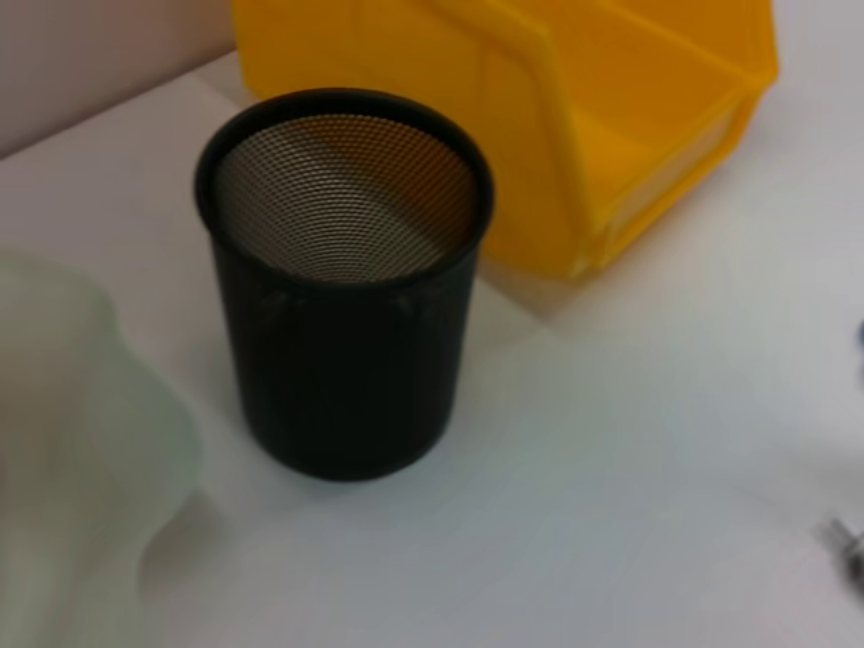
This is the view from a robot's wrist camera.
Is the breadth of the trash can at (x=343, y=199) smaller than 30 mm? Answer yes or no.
No

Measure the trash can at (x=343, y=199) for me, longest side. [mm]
Approx. 129 mm

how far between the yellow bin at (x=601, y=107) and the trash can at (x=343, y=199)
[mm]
Approx. 181 mm

